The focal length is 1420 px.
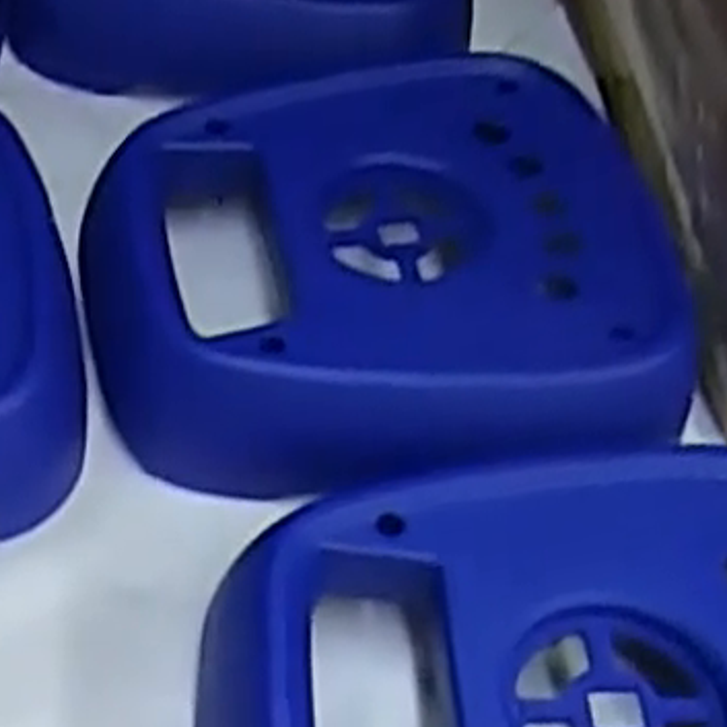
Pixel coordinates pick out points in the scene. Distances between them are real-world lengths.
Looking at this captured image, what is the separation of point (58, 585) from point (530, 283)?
16.9 centimetres

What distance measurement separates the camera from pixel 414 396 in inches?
15.57

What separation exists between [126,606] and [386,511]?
0.261 ft

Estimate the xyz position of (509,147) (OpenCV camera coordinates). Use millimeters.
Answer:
(47, -70, 478)

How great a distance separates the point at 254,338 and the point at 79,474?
6.5 centimetres

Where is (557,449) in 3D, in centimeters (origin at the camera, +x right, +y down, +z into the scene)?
(5.1, 2.3, 39.0)

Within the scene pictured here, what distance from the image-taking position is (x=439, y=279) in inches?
17.20

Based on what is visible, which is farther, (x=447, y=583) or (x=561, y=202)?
(x=561, y=202)

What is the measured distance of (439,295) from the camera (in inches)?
16.93

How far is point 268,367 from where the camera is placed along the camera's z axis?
1.300ft

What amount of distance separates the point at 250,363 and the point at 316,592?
70 mm

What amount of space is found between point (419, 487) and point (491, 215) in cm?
12.1

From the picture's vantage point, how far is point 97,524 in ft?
1.323

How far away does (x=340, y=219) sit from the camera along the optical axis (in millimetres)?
458

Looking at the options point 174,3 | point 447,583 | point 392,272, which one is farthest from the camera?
point 174,3

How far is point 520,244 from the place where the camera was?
1.480ft

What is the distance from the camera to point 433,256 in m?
0.446

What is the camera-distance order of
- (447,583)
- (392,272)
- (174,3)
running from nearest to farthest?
(447,583), (392,272), (174,3)

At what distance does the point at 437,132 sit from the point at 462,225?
0.039 metres

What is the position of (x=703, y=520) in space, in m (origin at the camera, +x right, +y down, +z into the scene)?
(0.086, 0.040, 0.377)

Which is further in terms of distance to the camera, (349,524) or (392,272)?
(392,272)

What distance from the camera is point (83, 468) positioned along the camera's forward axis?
0.410 m

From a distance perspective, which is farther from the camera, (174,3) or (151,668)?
(174,3)
